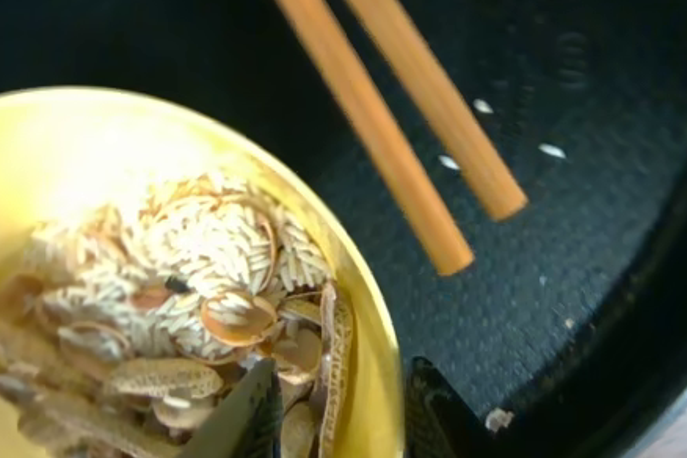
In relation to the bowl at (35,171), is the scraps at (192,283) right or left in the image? right
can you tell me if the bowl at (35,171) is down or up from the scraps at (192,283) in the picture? up
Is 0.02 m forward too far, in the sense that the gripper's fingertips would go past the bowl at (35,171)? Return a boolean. false
